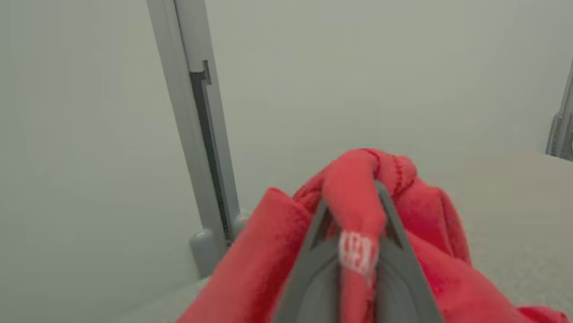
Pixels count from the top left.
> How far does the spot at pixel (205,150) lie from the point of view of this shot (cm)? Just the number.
60.2
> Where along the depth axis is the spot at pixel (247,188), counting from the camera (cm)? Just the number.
65.4
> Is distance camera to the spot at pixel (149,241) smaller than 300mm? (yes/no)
no
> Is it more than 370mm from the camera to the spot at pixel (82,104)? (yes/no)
yes
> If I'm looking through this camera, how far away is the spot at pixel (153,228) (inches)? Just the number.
23.9
